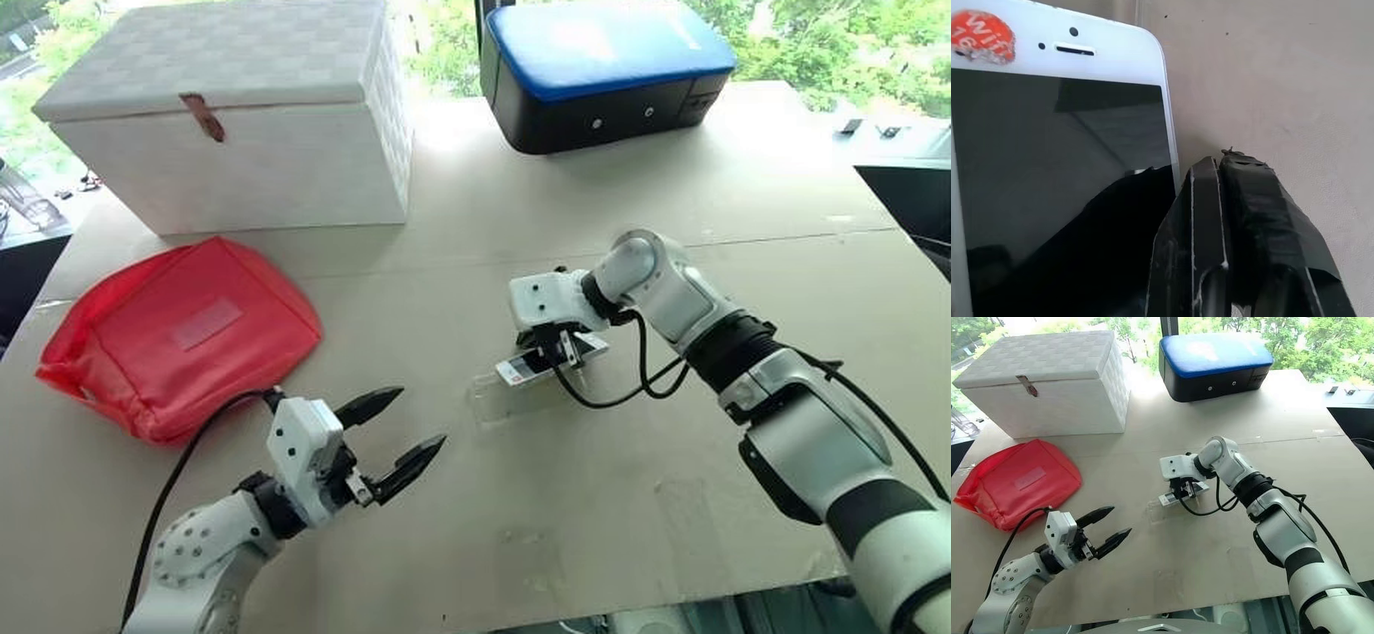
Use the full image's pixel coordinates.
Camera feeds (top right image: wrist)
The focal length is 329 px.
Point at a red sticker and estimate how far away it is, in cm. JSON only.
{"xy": [980, 33], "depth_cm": 7.2}
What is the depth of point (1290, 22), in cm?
12.1
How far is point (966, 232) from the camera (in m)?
0.067
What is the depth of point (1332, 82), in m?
0.123
